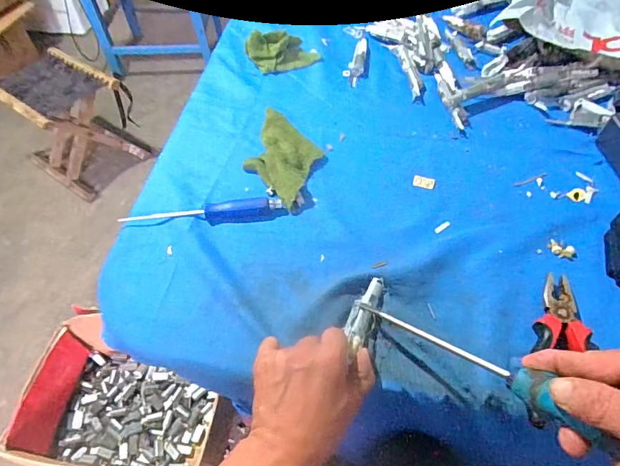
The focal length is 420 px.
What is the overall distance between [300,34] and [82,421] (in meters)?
0.933

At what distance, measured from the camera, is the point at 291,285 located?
444 mm

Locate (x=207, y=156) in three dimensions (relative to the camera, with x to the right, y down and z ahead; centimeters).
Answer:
(-13.8, -10.3, 56.2)

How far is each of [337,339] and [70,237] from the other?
1.185m

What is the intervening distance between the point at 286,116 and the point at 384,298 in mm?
328

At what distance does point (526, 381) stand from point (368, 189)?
11.88 inches

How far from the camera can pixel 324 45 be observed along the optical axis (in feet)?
2.360

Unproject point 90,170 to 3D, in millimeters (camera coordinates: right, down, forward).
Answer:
(-752, -216, 1435)

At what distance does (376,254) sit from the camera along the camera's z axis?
1.526 feet

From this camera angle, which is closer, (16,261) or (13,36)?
(16,261)

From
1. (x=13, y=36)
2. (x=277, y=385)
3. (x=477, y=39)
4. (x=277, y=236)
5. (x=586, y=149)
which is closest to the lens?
(x=277, y=385)

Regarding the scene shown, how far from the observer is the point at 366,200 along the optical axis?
1.694ft

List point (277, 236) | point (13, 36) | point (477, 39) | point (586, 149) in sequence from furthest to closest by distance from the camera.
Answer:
point (13, 36)
point (477, 39)
point (586, 149)
point (277, 236)

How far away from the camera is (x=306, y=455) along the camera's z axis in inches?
12.13

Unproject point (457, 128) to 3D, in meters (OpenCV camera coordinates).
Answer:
(0.208, -0.147, 0.589)

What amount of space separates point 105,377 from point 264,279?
0.745m

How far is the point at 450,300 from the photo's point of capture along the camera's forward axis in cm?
42.9

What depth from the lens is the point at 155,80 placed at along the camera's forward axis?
1885 mm

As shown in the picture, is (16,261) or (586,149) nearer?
(586,149)

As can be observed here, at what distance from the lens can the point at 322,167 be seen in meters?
0.546

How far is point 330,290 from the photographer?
437 millimetres

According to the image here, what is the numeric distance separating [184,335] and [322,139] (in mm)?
321

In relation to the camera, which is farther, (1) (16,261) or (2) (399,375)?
(1) (16,261)
